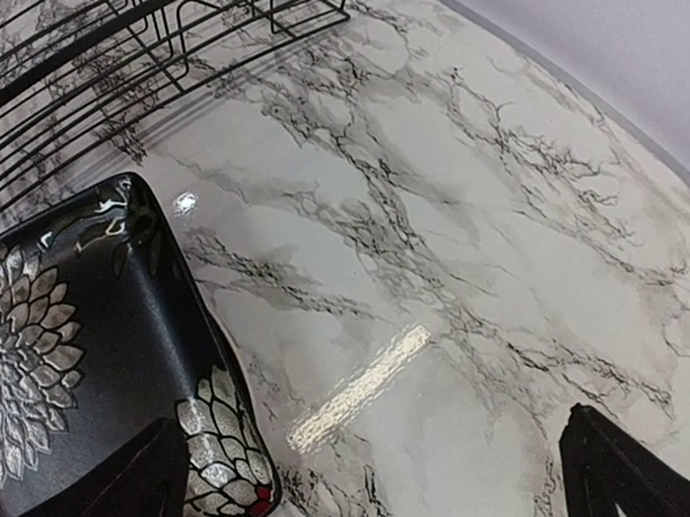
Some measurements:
If this image were displayed mirrored, would the part of the black-edged square flowered plate at (90, 339) show up on the right or left half?
right

If the camera had to dodge the black-edged square flowered plate at (90, 339), which way should it dodge, left or right?
right

